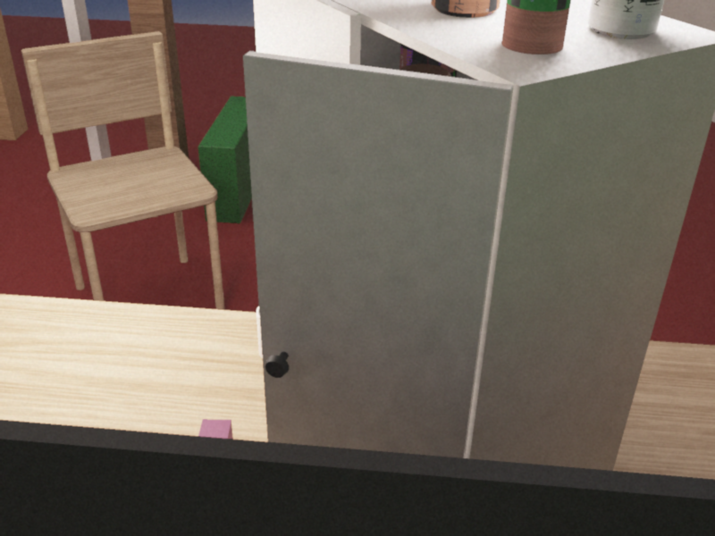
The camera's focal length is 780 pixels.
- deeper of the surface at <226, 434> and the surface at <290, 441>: the surface at <226, 434>
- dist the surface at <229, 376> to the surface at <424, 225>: 746 millimeters
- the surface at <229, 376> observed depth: 1395 millimeters
